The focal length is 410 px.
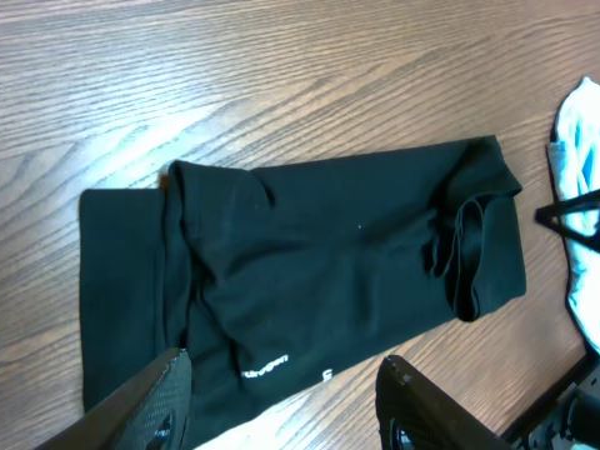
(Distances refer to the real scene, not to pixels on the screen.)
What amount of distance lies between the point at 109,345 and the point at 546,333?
574 mm

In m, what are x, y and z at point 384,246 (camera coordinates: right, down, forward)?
(0.084, 0.022, 0.409)

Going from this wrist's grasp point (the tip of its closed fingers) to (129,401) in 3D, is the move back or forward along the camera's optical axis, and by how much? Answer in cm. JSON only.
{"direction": "back", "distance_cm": 3.0}

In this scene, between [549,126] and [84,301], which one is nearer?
[84,301]

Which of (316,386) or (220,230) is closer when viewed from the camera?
(220,230)

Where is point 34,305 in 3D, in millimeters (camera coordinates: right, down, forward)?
(-192, 58, 284)

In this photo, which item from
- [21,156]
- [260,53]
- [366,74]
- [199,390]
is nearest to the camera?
[21,156]

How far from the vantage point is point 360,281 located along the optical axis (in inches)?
15.46

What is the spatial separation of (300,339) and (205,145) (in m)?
0.19

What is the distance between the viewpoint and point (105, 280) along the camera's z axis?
0.30 meters

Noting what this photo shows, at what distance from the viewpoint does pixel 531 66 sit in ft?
1.86

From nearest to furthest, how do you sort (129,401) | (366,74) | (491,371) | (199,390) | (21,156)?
(129,401) < (21,156) < (199,390) < (366,74) < (491,371)

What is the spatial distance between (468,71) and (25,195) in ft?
1.61

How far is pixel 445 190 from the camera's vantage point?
0.45 metres

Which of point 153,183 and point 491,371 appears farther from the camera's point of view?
point 491,371

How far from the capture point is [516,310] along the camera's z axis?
0.55 m

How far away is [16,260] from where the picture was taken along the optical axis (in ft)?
0.92

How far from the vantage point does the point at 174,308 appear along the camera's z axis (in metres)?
0.32

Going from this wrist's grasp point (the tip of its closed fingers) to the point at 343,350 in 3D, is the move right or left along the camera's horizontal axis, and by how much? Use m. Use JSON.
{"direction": "right", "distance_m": 0.045}

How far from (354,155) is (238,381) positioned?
0.24 meters

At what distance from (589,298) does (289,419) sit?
0.50 meters

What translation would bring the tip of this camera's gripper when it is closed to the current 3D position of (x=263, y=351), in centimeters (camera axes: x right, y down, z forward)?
(-2.6, 7.0, 23.6)

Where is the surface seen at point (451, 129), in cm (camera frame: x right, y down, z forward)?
(18.1, -11.4, 49.0)

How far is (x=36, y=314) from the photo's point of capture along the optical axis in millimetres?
285

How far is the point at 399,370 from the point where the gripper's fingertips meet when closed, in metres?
0.03

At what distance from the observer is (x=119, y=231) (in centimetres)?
30.6

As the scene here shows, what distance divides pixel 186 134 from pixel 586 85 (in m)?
0.60
